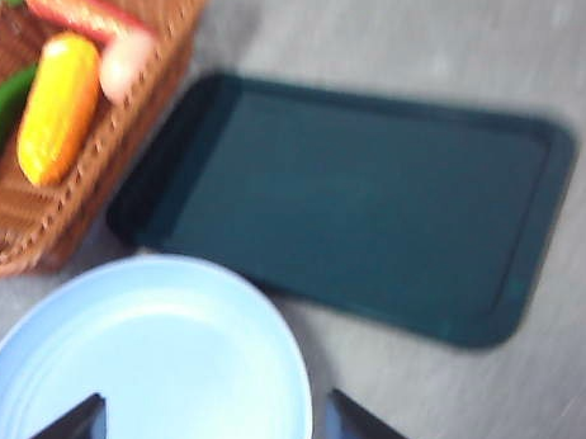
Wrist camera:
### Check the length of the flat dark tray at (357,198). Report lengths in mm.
273 millimeters

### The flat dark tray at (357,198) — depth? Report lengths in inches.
14.1 inches

